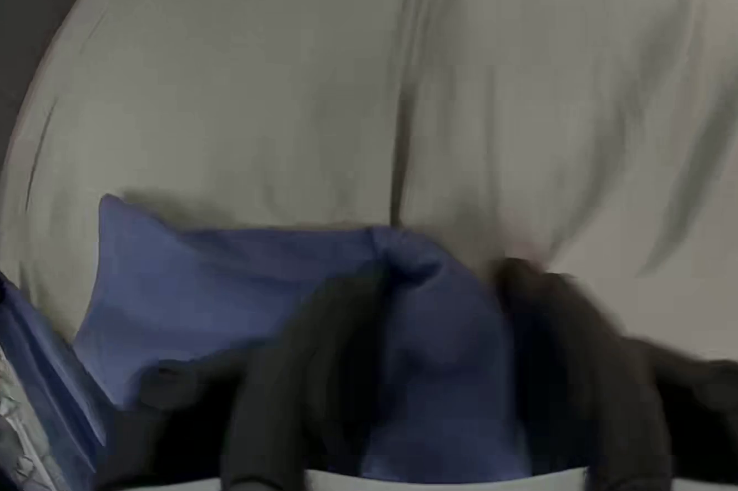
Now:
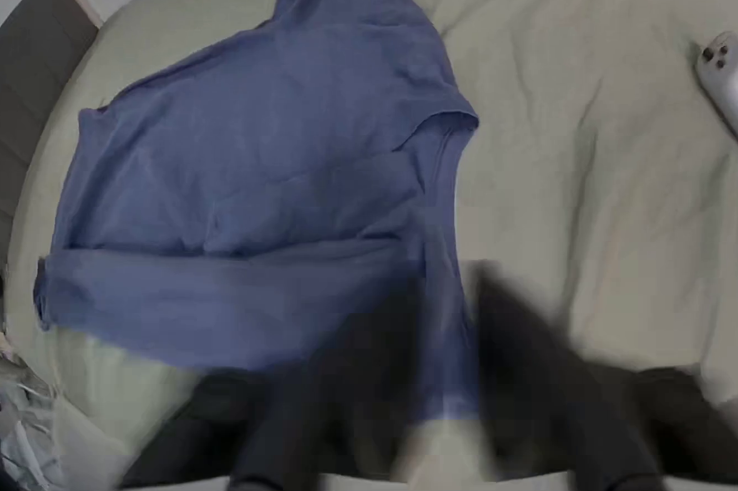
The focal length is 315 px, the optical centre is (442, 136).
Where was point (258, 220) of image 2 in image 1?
out of view
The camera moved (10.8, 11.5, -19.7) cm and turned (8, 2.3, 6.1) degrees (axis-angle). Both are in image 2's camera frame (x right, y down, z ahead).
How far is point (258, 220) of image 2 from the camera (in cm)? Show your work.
Same point in image 1: out of view, so can't triangulate
Estimated depth ≈ 18.7 cm
